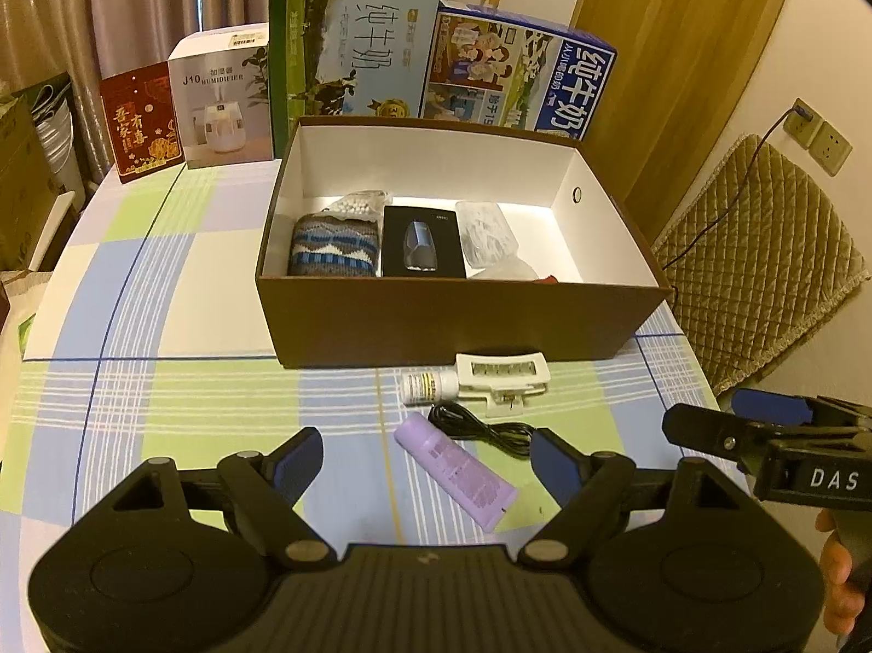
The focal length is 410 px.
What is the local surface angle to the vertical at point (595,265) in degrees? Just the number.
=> 0
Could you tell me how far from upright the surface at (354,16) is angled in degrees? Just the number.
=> 2
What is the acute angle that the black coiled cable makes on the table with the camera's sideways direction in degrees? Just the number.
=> 17
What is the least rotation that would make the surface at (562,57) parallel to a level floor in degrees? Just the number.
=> 89
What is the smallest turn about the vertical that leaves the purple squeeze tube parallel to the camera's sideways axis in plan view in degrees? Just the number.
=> 38
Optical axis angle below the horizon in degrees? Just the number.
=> 54
